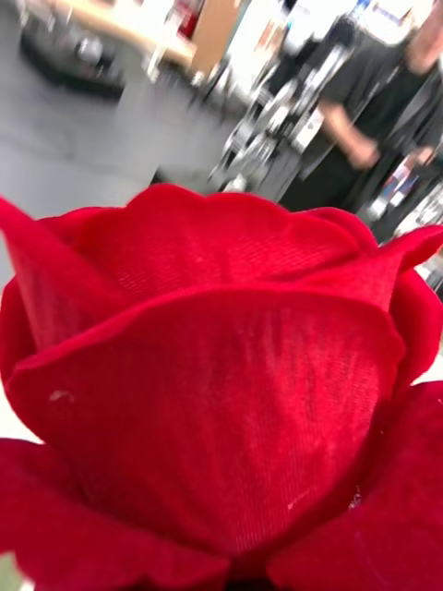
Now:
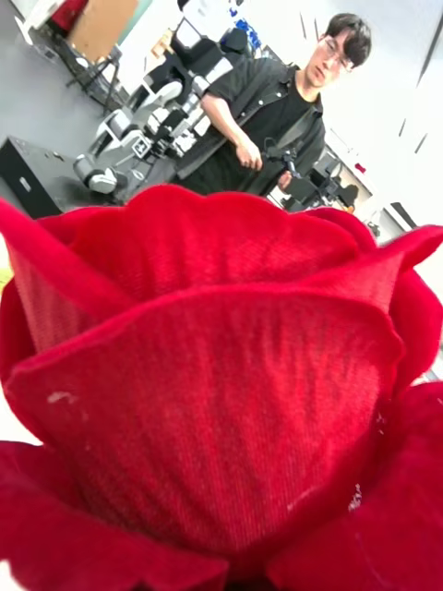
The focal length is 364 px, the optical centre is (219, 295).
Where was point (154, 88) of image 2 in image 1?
[270, 95]
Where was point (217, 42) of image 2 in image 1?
[323, 37]
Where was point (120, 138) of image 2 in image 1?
[245, 149]
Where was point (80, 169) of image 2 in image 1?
[214, 182]
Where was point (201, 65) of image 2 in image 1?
[312, 61]
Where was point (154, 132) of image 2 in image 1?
[274, 136]
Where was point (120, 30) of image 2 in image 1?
[227, 39]
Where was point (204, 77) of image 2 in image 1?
[315, 73]
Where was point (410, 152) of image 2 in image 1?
out of view
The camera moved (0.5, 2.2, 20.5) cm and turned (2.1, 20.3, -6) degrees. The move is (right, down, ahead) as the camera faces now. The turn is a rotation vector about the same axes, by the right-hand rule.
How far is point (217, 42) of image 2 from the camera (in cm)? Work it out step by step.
Same point in image 1: (323, 37)
Lens distortion: too large to triangulate
Depth ≈ 179.4 cm
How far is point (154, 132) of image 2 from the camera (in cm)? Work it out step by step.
Same point in image 1: (274, 136)
Lens distortion: small
Corrected for the turn = (274, 136) rotated by (-2.1, -20.3, 6) degrees = (160, 151)
Disparity in y = 151 − 132 = 19 px
Pixels from centre = 151 − 295 = -144 px
Depth = (focal length × move down − pixels from centre × move ahead) / disparity = (364 × 2.2 − (-144) × 20.5) / 19 = (800.8 − (-2952)) / 19 = 3752.8 / 19 = 197.5 cm
